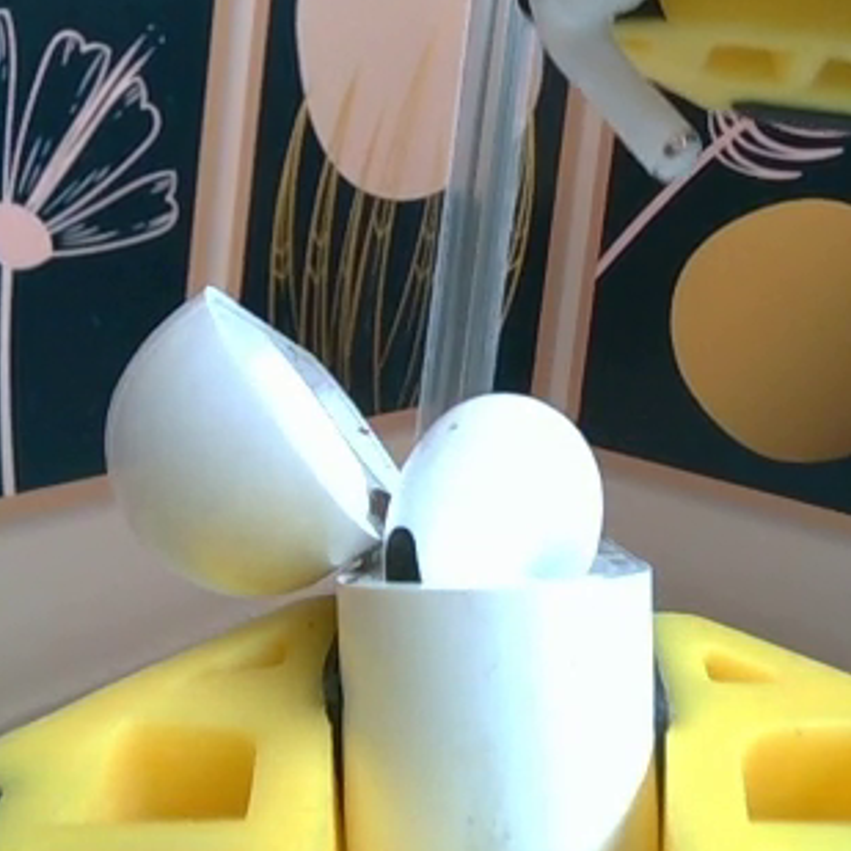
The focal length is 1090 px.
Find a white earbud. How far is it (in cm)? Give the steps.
Position in the image: (497, 499)
Edges: (395, 491), (601, 491)
Span in pixels = 601 - 395 = 206 px
Real span ≈ 1.5 cm
Depth = focal length * real span / span in pixels = 1090 * 1.5 / 206 = 7.9 cm
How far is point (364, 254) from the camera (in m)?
0.77
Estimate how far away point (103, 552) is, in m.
0.61
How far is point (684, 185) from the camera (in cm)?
78.0
